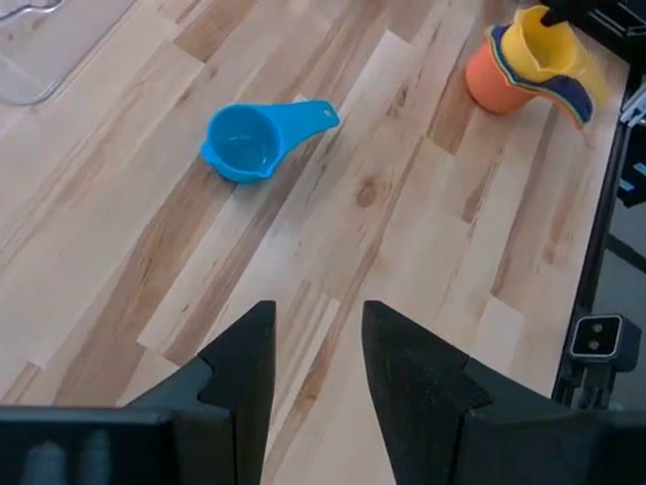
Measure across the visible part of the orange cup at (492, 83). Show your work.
Actual size ≈ 7.4 cm
Endpoints: (471, 59), (515, 110)
Apparent size = √((515 − 471)² + (110 − 59)²) = 67 px
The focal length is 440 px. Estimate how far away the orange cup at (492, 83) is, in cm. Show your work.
Depth = focal length × actual size / apparent size = 440 × 7.4 / 67 = 48.6 cm
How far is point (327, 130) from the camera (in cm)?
40.8
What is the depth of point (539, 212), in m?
0.48
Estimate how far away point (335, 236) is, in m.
0.40
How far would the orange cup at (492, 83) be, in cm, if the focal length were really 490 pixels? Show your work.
Depth = focal length × actual size / apparent size = 490 × 7.4 / 67 = 54.1 cm
